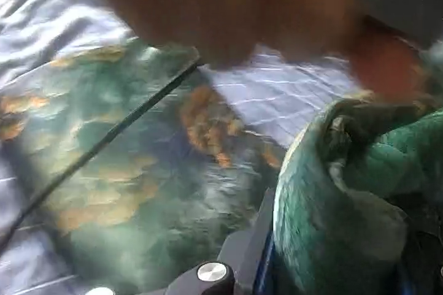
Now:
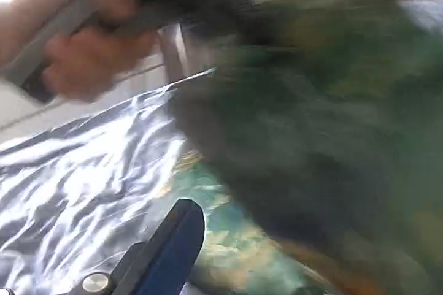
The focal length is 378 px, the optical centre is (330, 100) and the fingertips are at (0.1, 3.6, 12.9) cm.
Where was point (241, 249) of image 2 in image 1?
[97, 189]
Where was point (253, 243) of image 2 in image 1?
[112, 189]
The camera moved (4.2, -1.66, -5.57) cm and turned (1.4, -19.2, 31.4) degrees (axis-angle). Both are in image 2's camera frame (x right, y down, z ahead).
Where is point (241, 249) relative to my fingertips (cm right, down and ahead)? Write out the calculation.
Match in image 1: (97, 189)
Lens distortion: too large to triangulate
Depth ~ 28.5 cm
Right of the camera ~ -7.3 cm
Down from the camera ~ 12.2 cm
From the fingertips = (right, down, depth) - fingertips = (-7.3, 12.2, 28.5) - (0.1, 3.6, 12.9) = (-7.4, 8.6, 15.6) cm
If I closed now, would that point be between the fingertips? no
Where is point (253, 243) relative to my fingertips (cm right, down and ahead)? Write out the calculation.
Match in image 1: (112, 189)
Lens distortion: too large to triangulate
Depth ~ 28.8 cm
Right of the camera ~ -6.3 cm
Down from the camera ~ 11.7 cm
From the fingertips = (right, down, depth) - fingertips = (-6.3, 11.7, 28.8) - (0.1, 3.6, 12.9) = (-6.4, 8.1, 15.9) cm
If I closed now, would that point be between the fingertips? no
